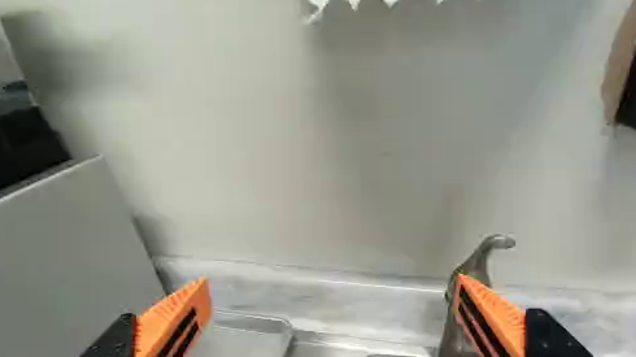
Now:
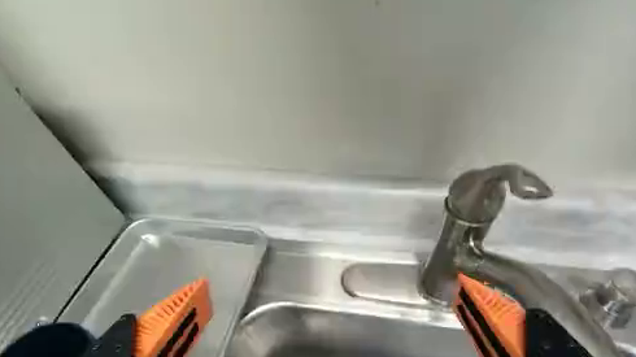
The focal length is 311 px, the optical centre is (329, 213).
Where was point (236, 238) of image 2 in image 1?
[267, 327]
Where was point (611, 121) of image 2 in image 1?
[573, 234]
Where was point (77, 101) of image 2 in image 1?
[159, 210]
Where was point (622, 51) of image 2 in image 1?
[564, 185]
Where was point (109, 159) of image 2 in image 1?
[168, 254]
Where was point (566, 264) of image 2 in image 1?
out of view
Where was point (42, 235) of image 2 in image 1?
[111, 313]
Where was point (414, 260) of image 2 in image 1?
[425, 353]
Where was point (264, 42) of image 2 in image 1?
[307, 175]
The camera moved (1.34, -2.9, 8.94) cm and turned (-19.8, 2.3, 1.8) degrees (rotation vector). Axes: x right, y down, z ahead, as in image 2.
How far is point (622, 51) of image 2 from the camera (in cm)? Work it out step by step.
Same point in image 1: (564, 185)
Lens distortion: too large to triangulate
Depth ≈ 26.8 cm
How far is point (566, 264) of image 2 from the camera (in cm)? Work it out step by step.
Same point in image 1: out of view, so can't triangulate
Depth ≈ 42.5 cm
